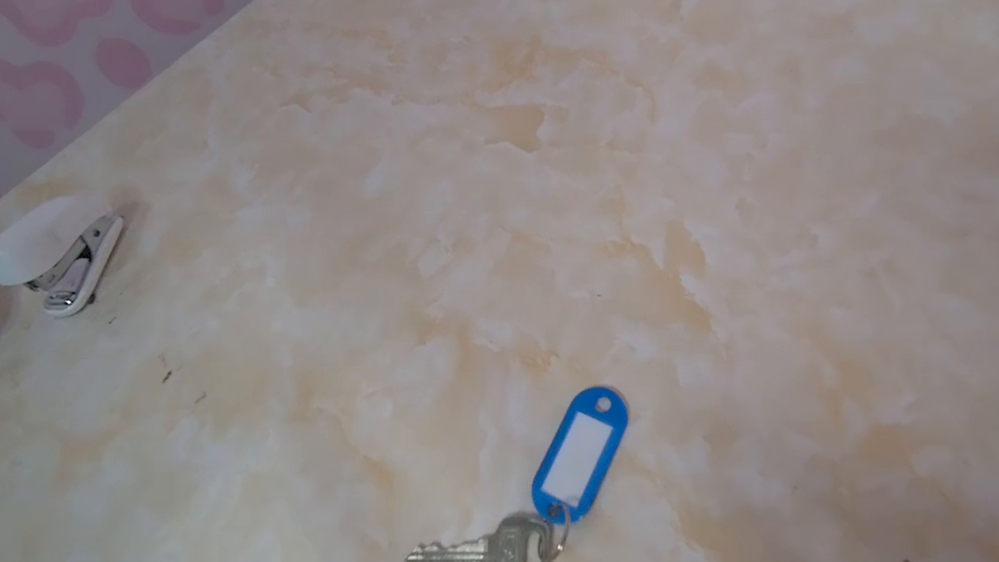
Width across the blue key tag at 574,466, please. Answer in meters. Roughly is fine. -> 0.02 m
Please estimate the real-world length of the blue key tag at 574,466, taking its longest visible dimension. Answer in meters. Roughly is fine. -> 0.05 m
